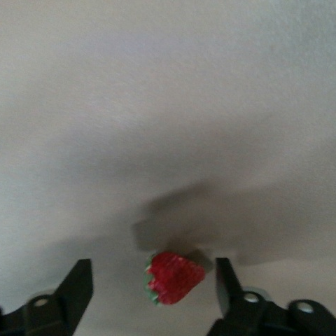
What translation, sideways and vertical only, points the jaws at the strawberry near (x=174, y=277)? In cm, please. Move 1.2 centimetres right and 0.5 centimetres down to align with the strawberry near (x=174, y=277).
